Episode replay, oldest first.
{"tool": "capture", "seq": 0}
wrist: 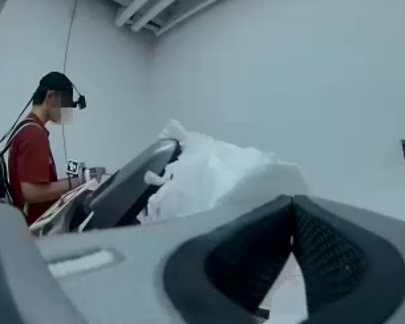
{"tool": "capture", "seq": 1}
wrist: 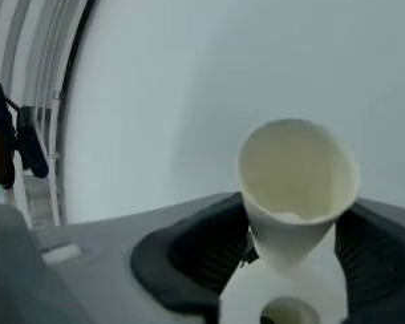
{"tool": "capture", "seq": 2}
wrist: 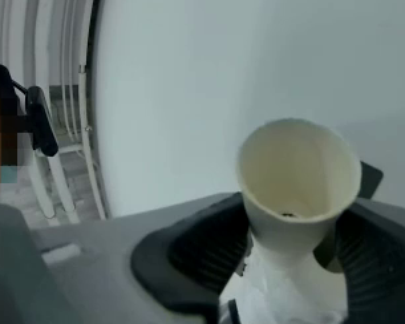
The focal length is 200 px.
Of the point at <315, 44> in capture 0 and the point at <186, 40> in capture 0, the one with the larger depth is the point at <186, 40> in capture 0.
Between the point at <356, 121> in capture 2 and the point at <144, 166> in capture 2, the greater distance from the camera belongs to the point at <144, 166> in capture 2.
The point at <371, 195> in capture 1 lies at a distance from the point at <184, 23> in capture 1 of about 39.2 cm.
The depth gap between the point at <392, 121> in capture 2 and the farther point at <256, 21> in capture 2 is 9.0 cm.
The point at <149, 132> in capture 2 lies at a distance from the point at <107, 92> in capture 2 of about 59.0 cm.
